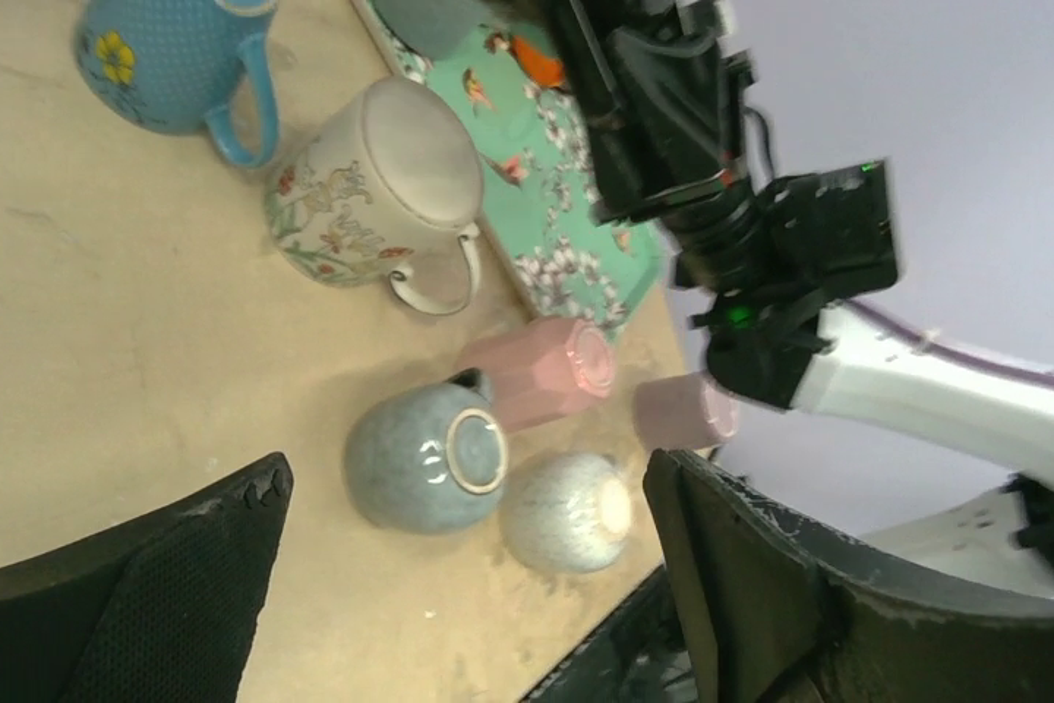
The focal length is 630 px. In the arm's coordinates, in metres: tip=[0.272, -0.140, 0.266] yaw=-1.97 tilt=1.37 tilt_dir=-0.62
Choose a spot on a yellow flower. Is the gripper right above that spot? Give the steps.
Yellow flower: at (116, 54)
Where the gripper would land: (113, 557)
Gap right in the image: about -0.075 m
Gap up in the image: about 0.245 m
Image right, in the arm's axes = (cos(yaw), sin(yaw)) = (cos(-1.97), sin(-1.97)) = (-0.389, -0.921)
Image up, in the arm's axes = (-sin(yaw), cos(yaw)) = (0.921, -0.389)
Move = gap right * image right + gap up * image up = -0.075 * (-0.389, -0.921) + 0.245 * (0.921, -0.389) = (0.255, -0.026) m
New position = tip + move = (0.272, -0.140) + (0.255, -0.026) = (0.527, -0.166) m
Distance to move = sqrt(0.255^2 + (-0.026)^2) = 0.256 m
Lined up (within 0.02 m)? 0.256 >= 0.02, so no
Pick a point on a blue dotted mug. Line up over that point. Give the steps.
Blue dotted mug: at (167, 51)
Where the gripper would land: (113, 557)
Gap right in the image: about -0.057 m, after correcting for the viewing angle (in raw pixels, the point is right of the landing spot)
Gap up in the image: about 0.242 m
Image right, in the arm's axes = (cos(yaw), sin(yaw)) = (cos(-1.97), sin(-1.97)) = (-0.389, -0.921)
Image up, in the arm's axes = (-sin(yaw), cos(yaw)) = (0.921, -0.389)
Move = gap right * image right + gap up * image up = -0.057 * (-0.389, -0.921) + 0.242 * (0.921, -0.389) = (0.245, -0.042) m
New position = tip + move = (0.272, -0.140) + (0.245, -0.042) = (0.517, -0.182) m
Distance to move = sqrt(0.245^2 + (-0.042)^2) = 0.249 m
Already lined up (within 0.02 m)? 0.249 >= 0.02, so no
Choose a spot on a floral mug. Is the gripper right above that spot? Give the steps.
Floral mug: at (375, 196)
Where the gripper would land: (113, 557)
Gap right in the image: about 0.056 m
Gap up in the image: about 0.196 m
Image right, in the arm's axes = (cos(yaw), sin(yaw)) = (cos(-1.97), sin(-1.97)) = (-0.389, -0.921)
Image up, in the arm's axes = (-sin(yaw), cos(yaw)) = (0.921, -0.389)
Move = gap right * image right + gap up * image up = 0.056 * (-0.389, -0.921) + 0.196 * (0.921, -0.389) = (0.159, -0.128) m
New position = tip + move = (0.272, -0.140) + (0.159, -0.128) = (0.431, -0.268) m
Distance to move = sqrt(0.159^2 + (-0.128)^2) = 0.204 m
Lined up (within 0.02 m)? 0.204 >= 0.02, so no
